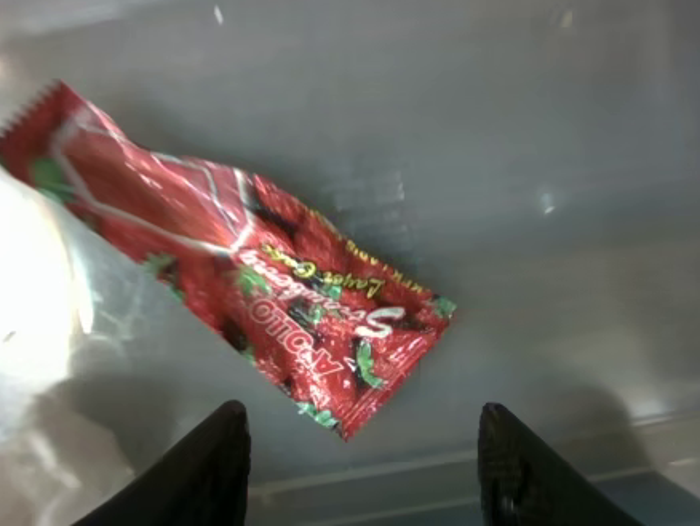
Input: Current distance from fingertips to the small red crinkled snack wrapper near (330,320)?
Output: around 0.058 meters
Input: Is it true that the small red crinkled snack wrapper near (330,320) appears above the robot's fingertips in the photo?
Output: yes
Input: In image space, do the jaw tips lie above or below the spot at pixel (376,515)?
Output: above
